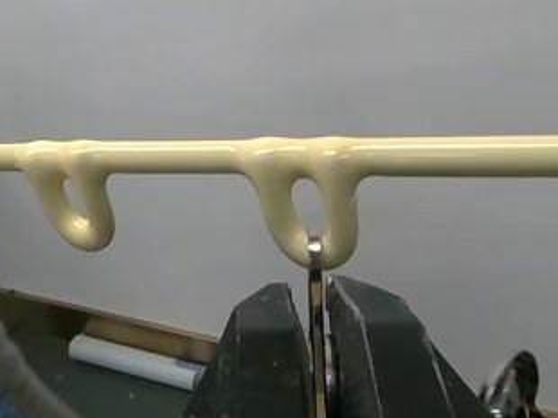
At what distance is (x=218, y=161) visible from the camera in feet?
0.376

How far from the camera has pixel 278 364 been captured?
0.249 feet

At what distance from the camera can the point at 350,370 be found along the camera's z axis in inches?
3.21

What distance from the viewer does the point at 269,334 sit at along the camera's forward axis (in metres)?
0.082

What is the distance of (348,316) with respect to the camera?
89mm

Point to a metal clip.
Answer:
(314, 271)
